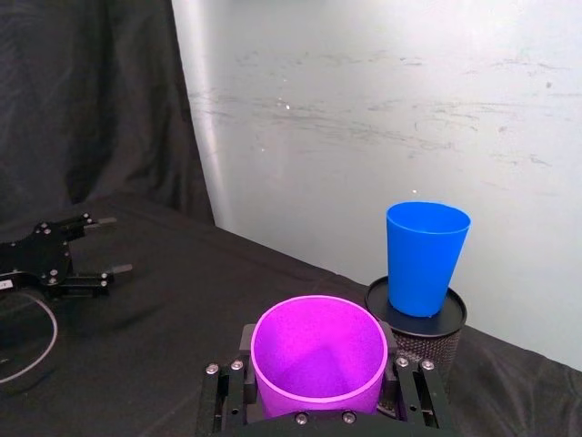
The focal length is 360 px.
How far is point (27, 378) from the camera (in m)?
0.359
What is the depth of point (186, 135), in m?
0.961
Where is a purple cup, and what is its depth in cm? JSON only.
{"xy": [318, 346], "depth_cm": 16.6}
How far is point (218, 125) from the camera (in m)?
1.005
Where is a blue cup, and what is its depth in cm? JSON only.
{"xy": [439, 225], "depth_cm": 30.2}
